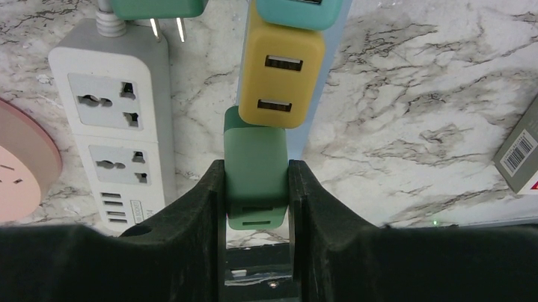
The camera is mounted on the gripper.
Is the white power strip at (110,71) the wrong answer to 'which is more to the left in this image, the white power strip at (110,71) or the yellow adapter at (284,53)?' -> no
If this photo were flipped upside down, would the pink round power strip at (9,158) appear below the yellow adapter at (284,53)? -> no
Taking the top-left corner as the origin, which would have the minimum y pixel coordinate, the yellow adapter at (284,53) or the pink round power strip at (9,158)? -> the yellow adapter
If a second camera were placed far out along the first camera's view direction, facing back at it, which object would it see as closer, the yellow adapter at (284,53) or the white power strip at (110,71)? -> the white power strip
Packing a shelf left to right in the order shown in the photo, does the pink round power strip at (9,158) go in before or after the yellow adapter at (284,53)? -> before
If a point cloud filter discards everything nearer than a cutoff distance, which of the white power strip at (110,71) or the yellow adapter at (284,53) could survive while the other is cut? -> the white power strip
